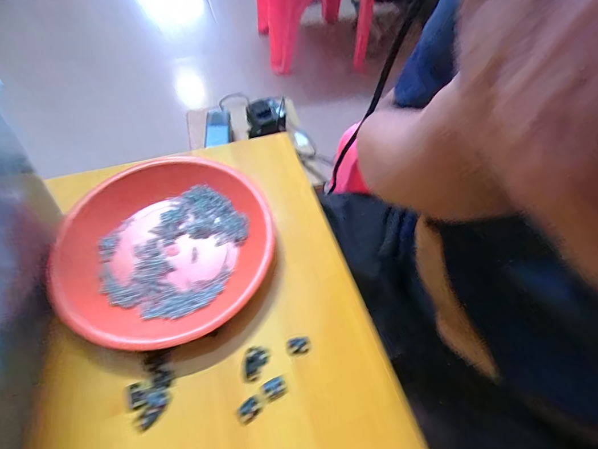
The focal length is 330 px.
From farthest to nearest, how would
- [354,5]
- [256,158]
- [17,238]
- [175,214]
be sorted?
[354,5], [256,158], [175,214], [17,238]

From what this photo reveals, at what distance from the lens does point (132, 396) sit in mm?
260

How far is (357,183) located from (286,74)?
1143 mm

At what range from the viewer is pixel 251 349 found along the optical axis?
28.2 cm

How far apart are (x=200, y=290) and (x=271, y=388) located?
10.5cm

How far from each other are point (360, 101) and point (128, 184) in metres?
0.920

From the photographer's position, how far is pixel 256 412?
258mm

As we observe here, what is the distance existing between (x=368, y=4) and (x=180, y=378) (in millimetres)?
1356

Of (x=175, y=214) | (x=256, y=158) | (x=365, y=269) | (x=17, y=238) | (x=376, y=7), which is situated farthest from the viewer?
(x=376, y=7)

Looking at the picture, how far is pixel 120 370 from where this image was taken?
268mm

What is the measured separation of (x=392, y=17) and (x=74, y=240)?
4.953 ft

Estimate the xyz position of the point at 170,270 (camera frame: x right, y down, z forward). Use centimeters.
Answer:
(-12.1, 4.3, 31.5)

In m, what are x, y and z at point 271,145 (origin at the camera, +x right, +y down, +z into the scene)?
(-0.035, -0.100, 0.425)

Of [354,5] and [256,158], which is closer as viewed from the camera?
[256,158]

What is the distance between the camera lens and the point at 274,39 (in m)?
1.251

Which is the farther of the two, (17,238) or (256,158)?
(256,158)

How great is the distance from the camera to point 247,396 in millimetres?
263

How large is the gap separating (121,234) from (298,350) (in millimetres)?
208

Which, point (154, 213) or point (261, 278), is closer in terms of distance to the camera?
point (261, 278)

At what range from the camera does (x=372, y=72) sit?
5.118 ft

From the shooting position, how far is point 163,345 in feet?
0.855

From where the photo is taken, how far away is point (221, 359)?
0.912ft

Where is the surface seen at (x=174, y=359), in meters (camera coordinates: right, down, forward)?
(-0.103, 0.112, 0.276)
